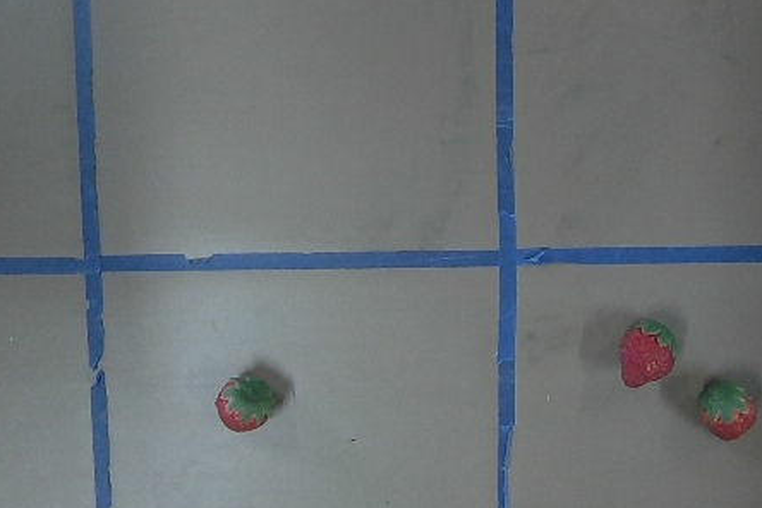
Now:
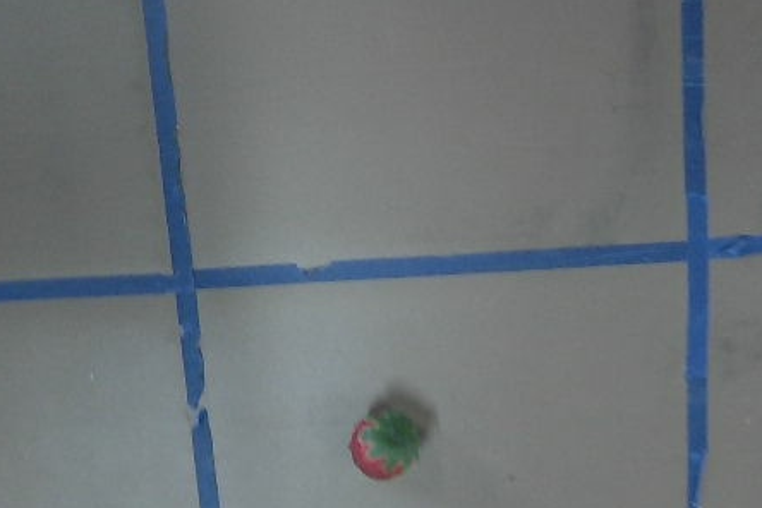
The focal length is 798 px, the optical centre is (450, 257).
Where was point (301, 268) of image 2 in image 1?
[187, 258]
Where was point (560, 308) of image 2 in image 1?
[396, 299]
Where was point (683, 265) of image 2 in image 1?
[496, 269]
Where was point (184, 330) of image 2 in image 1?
[89, 304]
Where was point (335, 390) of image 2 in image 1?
[211, 359]
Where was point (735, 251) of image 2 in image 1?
[537, 260]
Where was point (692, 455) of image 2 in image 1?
[502, 426]
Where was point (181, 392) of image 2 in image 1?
[83, 355]
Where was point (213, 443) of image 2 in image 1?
[108, 400]
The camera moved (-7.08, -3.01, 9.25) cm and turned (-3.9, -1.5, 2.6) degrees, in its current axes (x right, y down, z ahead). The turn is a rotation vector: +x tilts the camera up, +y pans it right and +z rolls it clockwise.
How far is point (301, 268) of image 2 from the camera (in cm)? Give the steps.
Same point in image 1: (187, 258)
Lens distortion: small
Without the rotation = (187, 258) rotated by (3.9, 1.5, -2.6) degrees = (209, 215)
Shift in x = 209 - 301 = -92 px
Pixels from centre = 209 - 450 = -241 px
Depth = (focal length * move right - pixels from centre * move ahead) / shift = (798 * (-7.08) - (-241) * 9.25) / (-92) = (-5649.84 - (-2229.25)) / (-92) = -3420.59 / (-92) = 37.2 cm
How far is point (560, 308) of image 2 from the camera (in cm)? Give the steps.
Same point in image 1: (396, 299)
Lens distortion: small
Without the rotation = (396, 299) rotated by (3.9, 1.5, -2.6) degrees = (418, 247)
Shift in x = 418 - 560 = -142 px
Pixels from centre = 418 - 450 = -32 px
Depth = (focal length * move right - pixels from centre * move ahead) / shift = (798 * (-7.08) - (-32) * 9.25) / (-142) = (-5649.84 - (-296)) / (-142) = -5353.84 / (-142) = 37.7 cm
